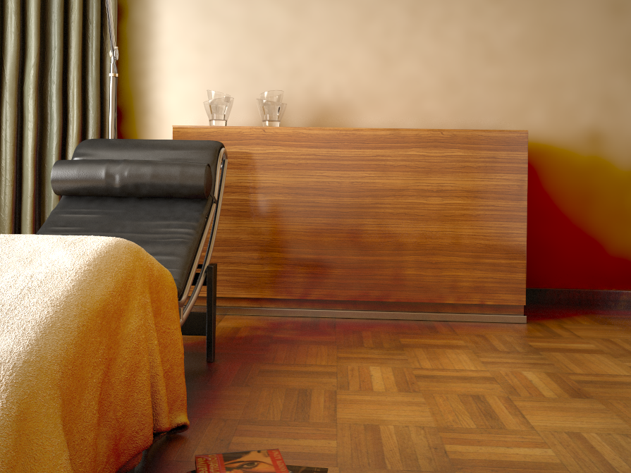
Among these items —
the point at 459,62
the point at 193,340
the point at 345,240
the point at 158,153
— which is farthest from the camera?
the point at 459,62

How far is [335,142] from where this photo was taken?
2906 millimetres

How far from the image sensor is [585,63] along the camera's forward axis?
3.27m

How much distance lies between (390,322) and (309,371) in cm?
86

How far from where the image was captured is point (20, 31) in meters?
2.83

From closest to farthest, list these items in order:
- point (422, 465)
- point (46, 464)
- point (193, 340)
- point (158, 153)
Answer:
point (46, 464) → point (422, 465) → point (158, 153) → point (193, 340)

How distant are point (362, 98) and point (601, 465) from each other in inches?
88.7

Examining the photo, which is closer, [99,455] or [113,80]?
[99,455]

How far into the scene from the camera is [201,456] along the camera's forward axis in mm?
1306

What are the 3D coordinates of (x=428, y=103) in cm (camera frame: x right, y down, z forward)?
(61, -72, 331)

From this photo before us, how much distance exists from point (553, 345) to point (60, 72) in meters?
2.54

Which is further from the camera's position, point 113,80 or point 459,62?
point 459,62

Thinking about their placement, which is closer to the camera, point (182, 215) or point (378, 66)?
point (182, 215)

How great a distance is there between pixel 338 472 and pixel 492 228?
177 cm

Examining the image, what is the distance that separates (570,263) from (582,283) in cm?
12

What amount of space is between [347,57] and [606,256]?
1.74m

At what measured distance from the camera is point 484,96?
10.8 feet

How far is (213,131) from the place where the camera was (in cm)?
292

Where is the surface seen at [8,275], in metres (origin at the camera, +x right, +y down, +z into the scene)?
(-0.55, 0.07, 1.13)

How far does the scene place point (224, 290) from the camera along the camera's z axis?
298cm

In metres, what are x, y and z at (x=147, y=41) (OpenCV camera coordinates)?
(-0.92, -1.07, 3.33)

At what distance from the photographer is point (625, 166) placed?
331cm

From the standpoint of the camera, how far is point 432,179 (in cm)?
291
